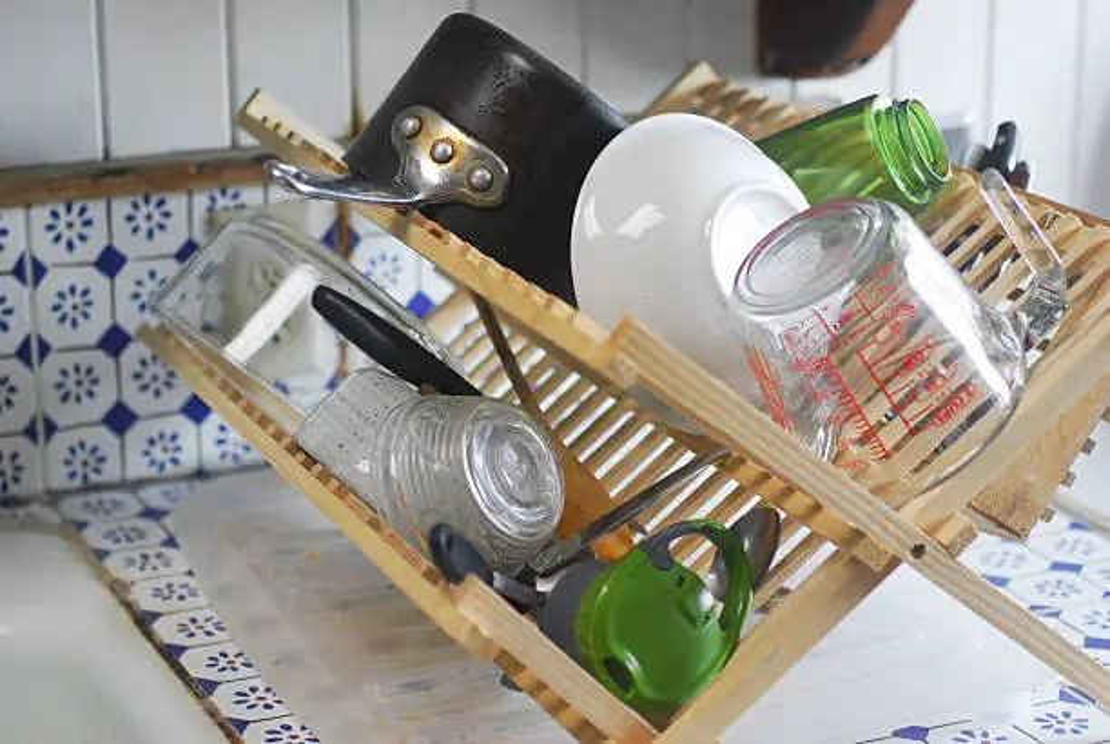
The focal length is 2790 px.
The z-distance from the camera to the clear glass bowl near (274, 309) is 192cm.
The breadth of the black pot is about 17cm.
